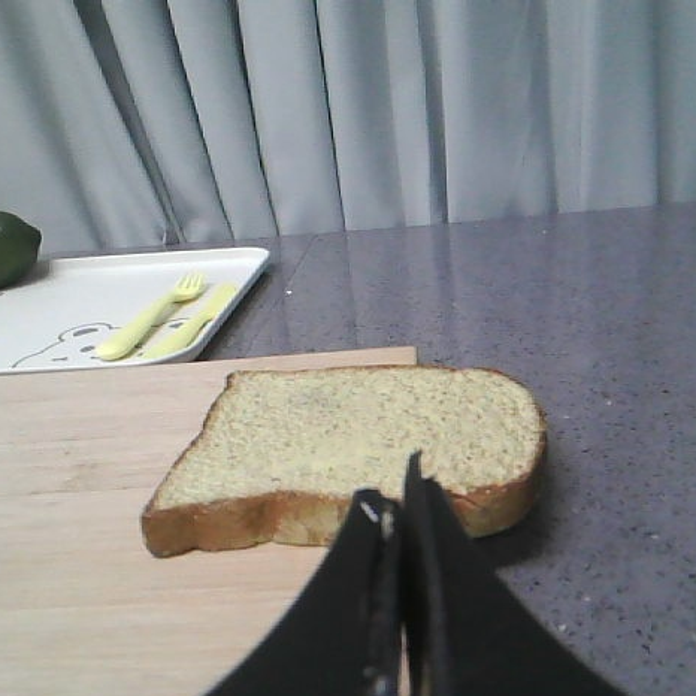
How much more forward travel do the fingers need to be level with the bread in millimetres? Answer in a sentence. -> The approach depth from the fingertips to the bread is about 157 millimeters.
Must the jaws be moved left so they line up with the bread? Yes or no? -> Yes
